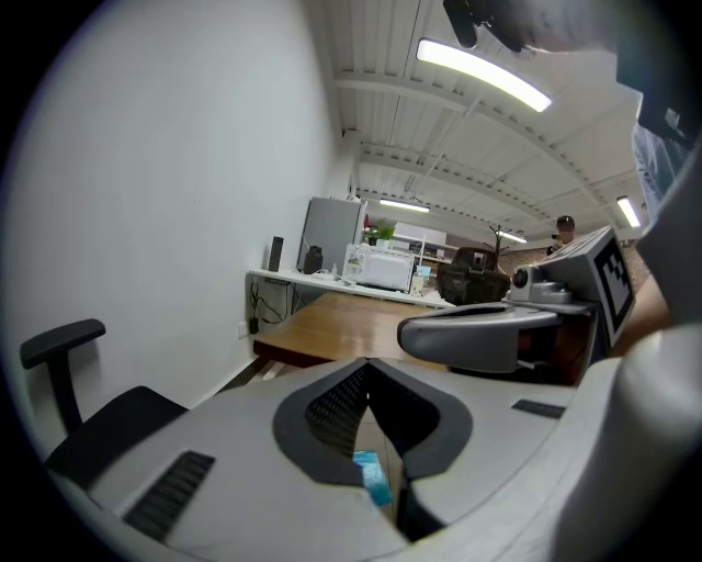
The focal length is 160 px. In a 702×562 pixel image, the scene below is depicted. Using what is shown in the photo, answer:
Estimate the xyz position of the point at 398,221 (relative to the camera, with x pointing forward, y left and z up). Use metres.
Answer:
(3.584, -0.829, 1.224)

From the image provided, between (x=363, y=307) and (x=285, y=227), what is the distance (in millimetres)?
941

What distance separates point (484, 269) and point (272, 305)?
145.9 centimetres

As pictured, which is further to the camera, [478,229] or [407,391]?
[478,229]

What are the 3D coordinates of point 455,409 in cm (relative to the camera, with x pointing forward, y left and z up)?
(4.4, -3.3, -4.8)

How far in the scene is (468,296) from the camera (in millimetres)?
1027

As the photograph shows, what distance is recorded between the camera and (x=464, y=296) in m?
1.044

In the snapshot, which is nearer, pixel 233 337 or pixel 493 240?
pixel 233 337

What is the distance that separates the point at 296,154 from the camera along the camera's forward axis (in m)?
1.014

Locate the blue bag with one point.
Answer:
(375,479)

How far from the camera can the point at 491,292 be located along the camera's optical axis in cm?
94.0

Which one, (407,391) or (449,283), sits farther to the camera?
(449,283)

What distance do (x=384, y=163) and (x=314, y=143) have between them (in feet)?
5.504

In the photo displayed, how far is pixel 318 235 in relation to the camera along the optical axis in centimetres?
148.9

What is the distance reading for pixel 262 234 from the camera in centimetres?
90.9

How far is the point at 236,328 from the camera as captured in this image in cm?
77.6

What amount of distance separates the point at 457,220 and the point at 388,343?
4145 millimetres

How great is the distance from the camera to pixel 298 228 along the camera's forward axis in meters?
1.401
